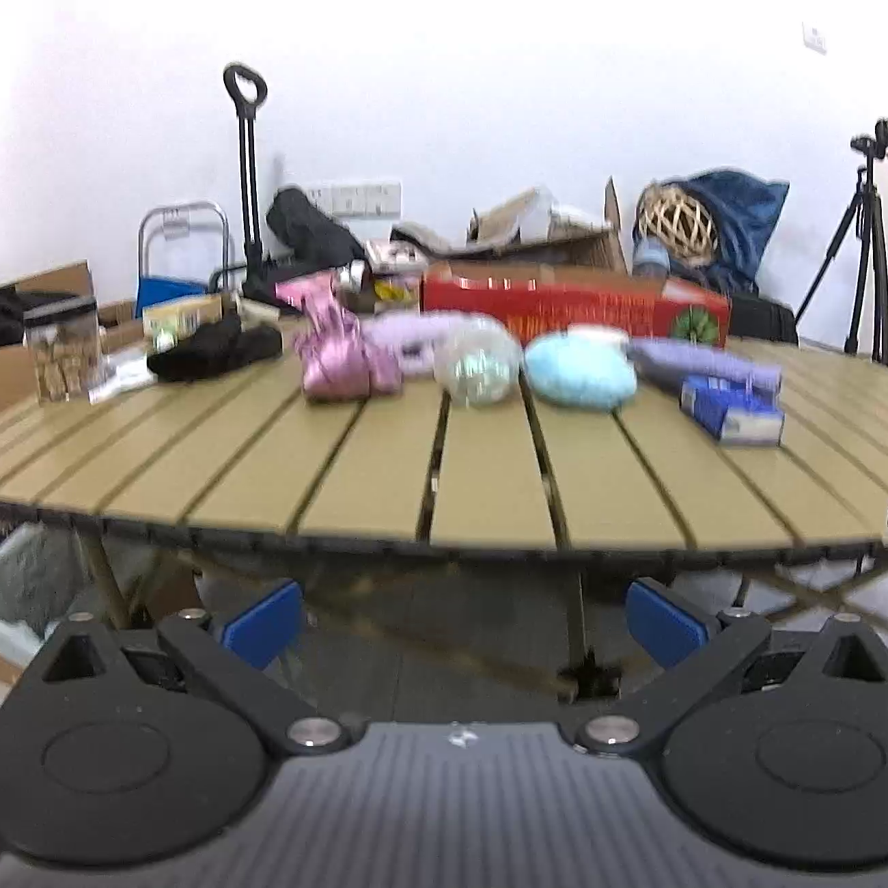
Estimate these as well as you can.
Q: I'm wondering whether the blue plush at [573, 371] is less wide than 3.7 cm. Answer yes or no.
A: No.
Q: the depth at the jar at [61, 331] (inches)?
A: Roughly 14.6 in from the viewpoint.
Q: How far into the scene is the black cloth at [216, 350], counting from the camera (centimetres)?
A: I'd say 41.7 cm.
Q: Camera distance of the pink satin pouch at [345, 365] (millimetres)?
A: Roughly 347 mm from the viewpoint.
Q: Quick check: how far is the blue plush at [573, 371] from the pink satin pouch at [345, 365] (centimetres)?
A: About 15.9 cm apart.
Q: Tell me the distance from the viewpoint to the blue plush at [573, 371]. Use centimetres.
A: The depth is 34.8 cm.
